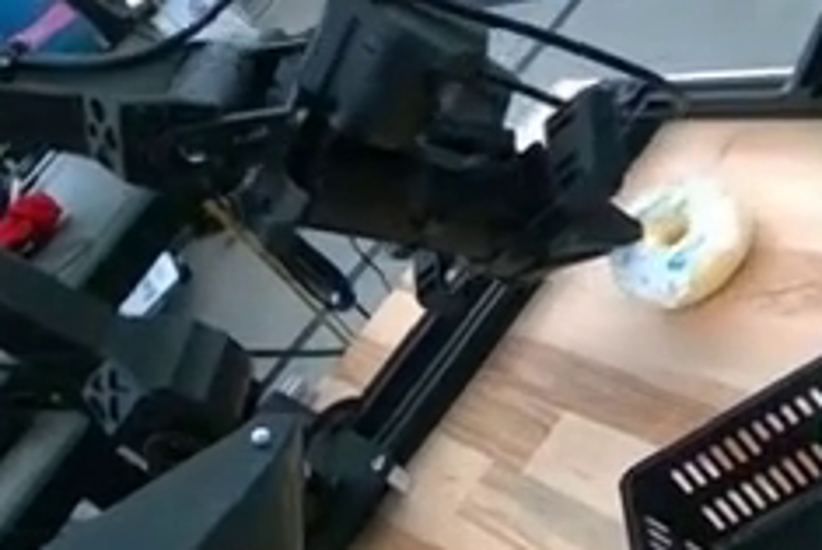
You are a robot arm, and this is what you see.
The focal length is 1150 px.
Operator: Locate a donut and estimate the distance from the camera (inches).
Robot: <680, 250>, 25.3 in
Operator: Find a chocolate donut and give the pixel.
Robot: Can't see any chocolate donut
